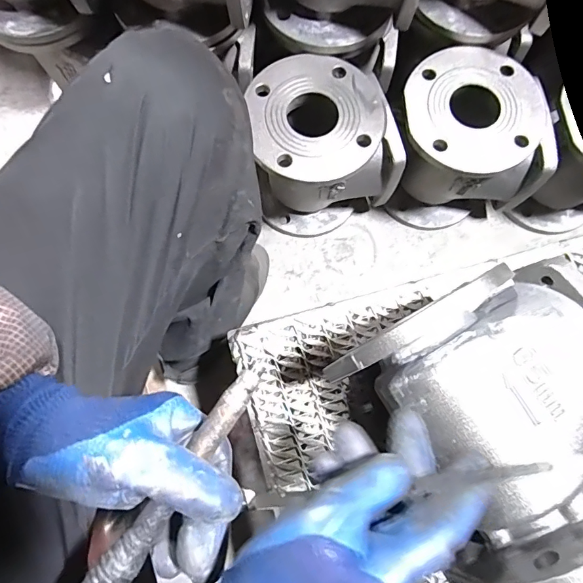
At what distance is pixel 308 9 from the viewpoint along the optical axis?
1.715 feet

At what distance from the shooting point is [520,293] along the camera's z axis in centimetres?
35.7

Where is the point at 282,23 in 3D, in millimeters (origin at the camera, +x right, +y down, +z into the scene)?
(-11, -337, 533)

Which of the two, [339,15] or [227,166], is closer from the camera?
[227,166]

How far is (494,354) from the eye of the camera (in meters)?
0.318

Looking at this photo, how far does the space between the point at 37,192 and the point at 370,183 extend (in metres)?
0.436

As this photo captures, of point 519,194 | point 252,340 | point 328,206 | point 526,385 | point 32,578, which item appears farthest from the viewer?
point 328,206

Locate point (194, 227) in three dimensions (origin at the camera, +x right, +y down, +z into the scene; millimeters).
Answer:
(-72, -47, 313)

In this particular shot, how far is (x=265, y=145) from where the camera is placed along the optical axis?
0.518 metres

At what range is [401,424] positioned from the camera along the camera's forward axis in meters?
0.277

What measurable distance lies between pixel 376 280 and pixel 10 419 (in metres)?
0.554

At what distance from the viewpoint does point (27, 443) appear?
0.221 metres

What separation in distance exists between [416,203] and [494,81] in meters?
0.220

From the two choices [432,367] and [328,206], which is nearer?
[432,367]

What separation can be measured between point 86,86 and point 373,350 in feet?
0.844

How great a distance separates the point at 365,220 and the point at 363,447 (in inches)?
19.59

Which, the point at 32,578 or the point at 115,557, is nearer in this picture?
the point at 115,557

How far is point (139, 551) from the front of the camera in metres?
0.239

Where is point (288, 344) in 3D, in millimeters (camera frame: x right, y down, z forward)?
(-3, 59, 467)

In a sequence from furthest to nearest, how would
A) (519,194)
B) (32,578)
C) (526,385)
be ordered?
1. (519,194)
2. (526,385)
3. (32,578)

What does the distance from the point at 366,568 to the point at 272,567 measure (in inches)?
1.80

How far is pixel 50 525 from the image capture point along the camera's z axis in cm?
27.4

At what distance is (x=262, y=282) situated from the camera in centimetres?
66.7
